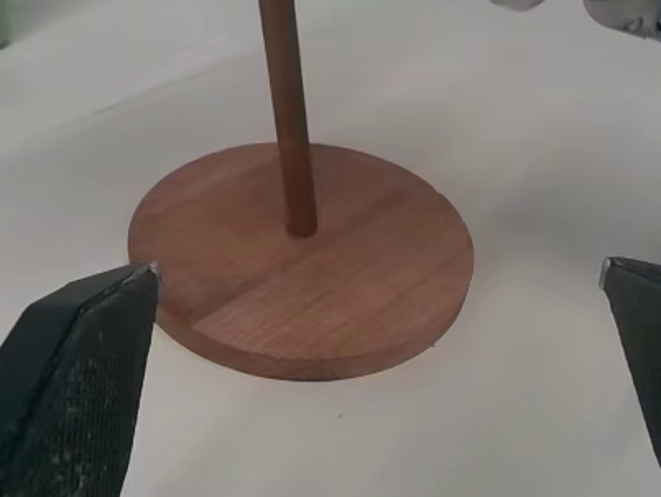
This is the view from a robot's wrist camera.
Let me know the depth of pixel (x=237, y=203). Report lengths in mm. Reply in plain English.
The estimated depth of pixel (x=237, y=203) from the camera is 280 millimetres.

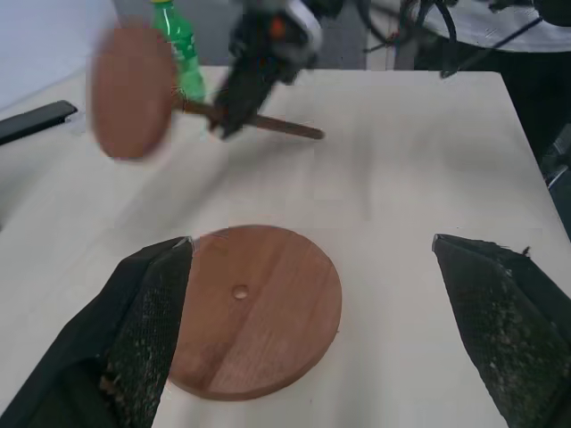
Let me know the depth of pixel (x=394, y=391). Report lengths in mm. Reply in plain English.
The estimated depth of pixel (x=394, y=391) from the camera is 196 millimetres.

